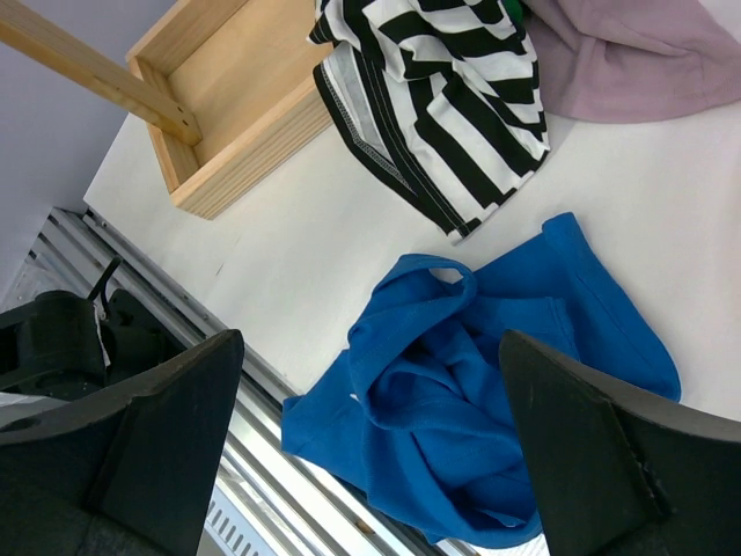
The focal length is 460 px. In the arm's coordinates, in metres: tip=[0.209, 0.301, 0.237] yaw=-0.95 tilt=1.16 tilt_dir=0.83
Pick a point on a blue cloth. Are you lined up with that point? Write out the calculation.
Blue cloth: at (408, 417)
Going straight down, the gripper lands at: (485, 368)
Offset right in the picture ≈ -0.049 m
Offset up in the picture ≈ -0.030 m
Picture right, in the arm's axes = (cos(yaw), sin(yaw)) = (cos(-0.95), sin(-0.95)) = (0.582, -0.813)
Picture up, in the arm's axes = (-sin(yaw), cos(yaw)) = (0.813, 0.582)
Move = offset right × picture right + offset up × picture up = -0.049 × (0.582, -0.813) + (-0.030) × (0.813, 0.582) = (-0.053, 0.022) m
Target = tip + move = (0.209, 0.301) + (-0.053, 0.022) = (0.156, 0.323) m
Length of the move = √((-0.053)² + 0.022²) = 0.057 m
Lined up (within 0.02 m)? 0.057 ≥ 0.02, so no
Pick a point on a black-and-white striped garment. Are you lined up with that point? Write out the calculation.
Black-and-white striped garment: at (428, 81)
Going straight down, the gripper lands at: (485, 368)
Offset right in the picture ≈ -0.037 m
Offset up in the picture ≈ 0.250 m
Picture right, in the arm's axes = (cos(yaw), sin(yaw)) = (cos(-0.95), sin(-0.95)) = (0.582, -0.813)
Picture up, in the arm's axes = (-sin(yaw), cos(yaw)) = (0.813, 0.582)
Move = offset right × picture right + offset up × picture up = -0.037 × (0.582, -0.813) + 0.250 × (0.813, 0.582) = (0.182, 0.176) m
Target = tip + move = (0.209, 0.301) + (0.182, 0.176) = (0.391, 0.477) m
Length of the move = √(0.182² + 0.176²) = 0.253 m
Lined up (within 0.02 m)? 0.253 ≥ 0.02, so no
